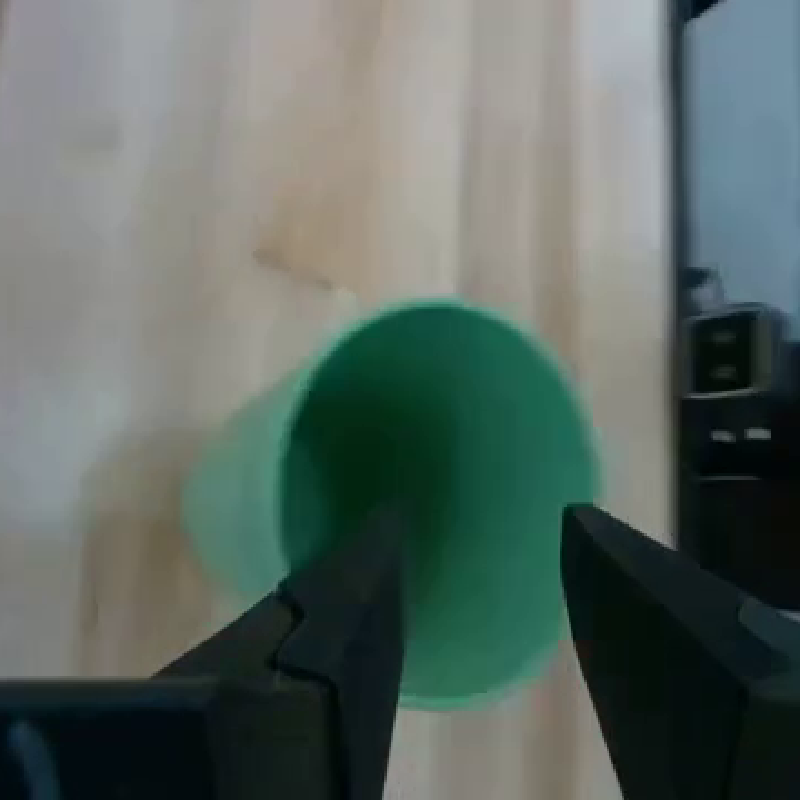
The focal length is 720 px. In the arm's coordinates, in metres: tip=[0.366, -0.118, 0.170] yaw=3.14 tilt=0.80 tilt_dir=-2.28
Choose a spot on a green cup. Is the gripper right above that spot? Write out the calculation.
Green cup: at (423, 421)
Where the gripper would land: (180, 560)
Error right in the image ≈ 0.056 m
Error up in the image ≈ 0.043 m
Image right, in the arm's axes = (cos(yaw), sin(yaw)) = (cos(3.14), sin(3.14)) = (-1.000, 0.002)
Image up, in the arm's axes = (-sin(yaw), cos(yaw)) = (-0.002, -1.000)
Move = error right × image right + error up × image up = 0.056 × (-1.000, 0.002) + 0.043 × (-0.002, -1.000) = (-0.056, -0.043) m
New position = tip + move = (0.366, -0.118) + (-0.056, -0.043) = (0.310, -0.161) m
Distance to move = √((-0.056)² + (-0.043)²) = 0.071 m
Lined up (within 0.02 m)? 0.071 ≥ 0.02, so no
